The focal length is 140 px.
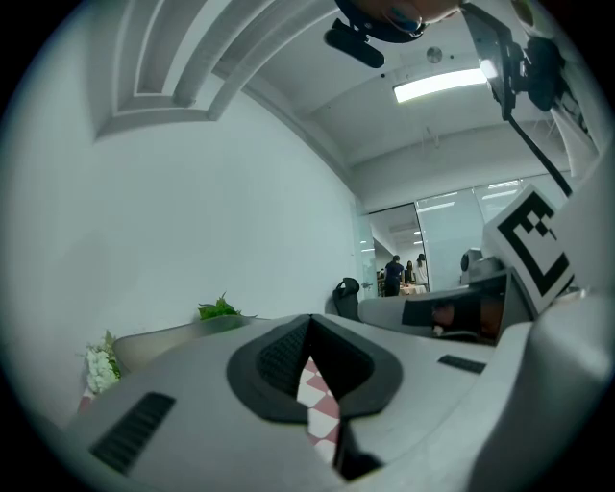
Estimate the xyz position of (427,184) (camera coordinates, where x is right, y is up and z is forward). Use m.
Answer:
(2.221, 1.125, 2.159)

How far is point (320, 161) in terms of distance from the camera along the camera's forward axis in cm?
153.5

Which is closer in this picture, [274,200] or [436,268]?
[274,200]

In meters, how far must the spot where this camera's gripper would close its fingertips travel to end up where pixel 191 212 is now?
0.682

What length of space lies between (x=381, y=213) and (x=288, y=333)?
3051mm

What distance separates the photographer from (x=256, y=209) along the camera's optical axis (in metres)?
0.790

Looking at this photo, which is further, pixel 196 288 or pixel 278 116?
pixel 278 116

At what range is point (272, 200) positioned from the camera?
0.895m

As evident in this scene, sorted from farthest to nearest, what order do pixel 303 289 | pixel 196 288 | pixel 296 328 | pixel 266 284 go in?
pixel 303 289, pixel 266 284, pixel 196 288, pixel 296 328

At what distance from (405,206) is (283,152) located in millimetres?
2440

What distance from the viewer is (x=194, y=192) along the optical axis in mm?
530

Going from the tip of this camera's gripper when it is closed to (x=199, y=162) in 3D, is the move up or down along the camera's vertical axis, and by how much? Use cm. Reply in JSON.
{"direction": "up", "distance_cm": 44.6}

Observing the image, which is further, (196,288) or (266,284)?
(266,284)

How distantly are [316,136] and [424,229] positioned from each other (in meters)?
2.448

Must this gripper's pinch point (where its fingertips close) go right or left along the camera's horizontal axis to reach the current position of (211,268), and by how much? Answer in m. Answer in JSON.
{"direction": "left", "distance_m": 0.435}

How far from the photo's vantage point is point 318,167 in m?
1.475

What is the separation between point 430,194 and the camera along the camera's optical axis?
2146mm

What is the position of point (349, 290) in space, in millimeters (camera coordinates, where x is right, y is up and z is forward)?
(372, -439, 1276)

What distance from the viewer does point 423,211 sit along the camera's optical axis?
2267 millimetres

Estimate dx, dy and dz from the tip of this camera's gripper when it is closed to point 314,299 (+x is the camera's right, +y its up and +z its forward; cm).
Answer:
(3.4, -37.8, 95.7)

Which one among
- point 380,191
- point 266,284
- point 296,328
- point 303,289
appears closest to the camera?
point 296,328

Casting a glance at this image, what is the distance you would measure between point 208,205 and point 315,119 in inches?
90.45

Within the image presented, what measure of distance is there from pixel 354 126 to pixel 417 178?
1.535 meters

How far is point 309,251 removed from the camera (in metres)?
1.120

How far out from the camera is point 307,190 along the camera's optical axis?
1223 mm

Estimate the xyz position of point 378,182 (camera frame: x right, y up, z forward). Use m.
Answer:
(1.435, 1.284, 2.708)

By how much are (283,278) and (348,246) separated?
105.3 centimetres
